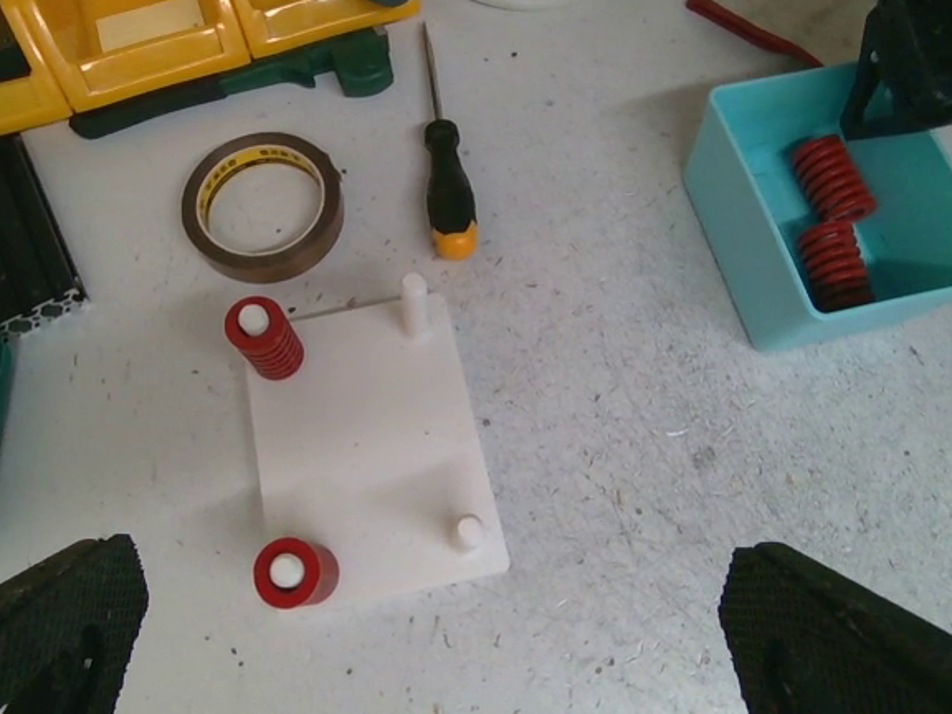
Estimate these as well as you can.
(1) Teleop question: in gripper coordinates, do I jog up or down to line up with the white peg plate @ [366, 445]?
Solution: down
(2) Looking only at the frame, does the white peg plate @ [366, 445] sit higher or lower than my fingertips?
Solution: higher
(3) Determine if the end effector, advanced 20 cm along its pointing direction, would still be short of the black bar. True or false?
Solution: true
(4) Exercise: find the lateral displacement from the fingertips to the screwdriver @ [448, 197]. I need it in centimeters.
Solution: right by 0.5 cm
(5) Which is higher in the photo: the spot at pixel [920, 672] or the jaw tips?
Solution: the jaw tips
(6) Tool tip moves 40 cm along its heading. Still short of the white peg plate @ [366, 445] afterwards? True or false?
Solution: false
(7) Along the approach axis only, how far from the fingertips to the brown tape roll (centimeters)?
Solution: approx. 34.5 cm
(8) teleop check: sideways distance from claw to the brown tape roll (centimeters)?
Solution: left by 11.6 cm
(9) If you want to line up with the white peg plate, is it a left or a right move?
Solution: left
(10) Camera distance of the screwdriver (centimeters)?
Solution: approx. 38.5 cm
